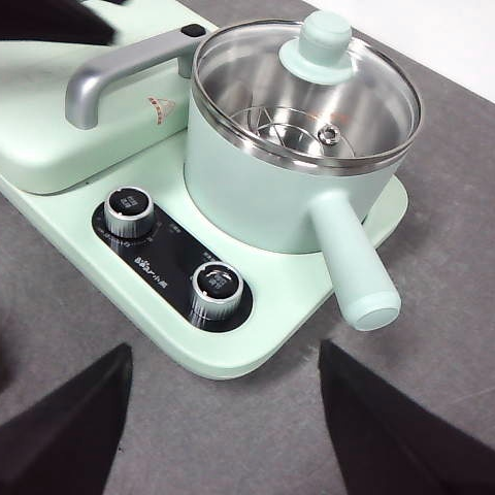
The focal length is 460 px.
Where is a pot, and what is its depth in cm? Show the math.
Pixel: (297, 165)
Endpoints: (215, 224), (351, 37)
Span in pixels = √((351 - 215)² + (224 - 37)²) = 231 px
Actual span ≈ 15.0 cm
Distance = focal length · actual span / span in pixels = 460 · 15.0 / 231 = 29.9 cm
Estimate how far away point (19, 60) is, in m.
0.376
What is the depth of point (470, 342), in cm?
38.4
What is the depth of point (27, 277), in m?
0.357
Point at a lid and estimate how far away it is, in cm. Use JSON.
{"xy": [302, 95], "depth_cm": 29.1}
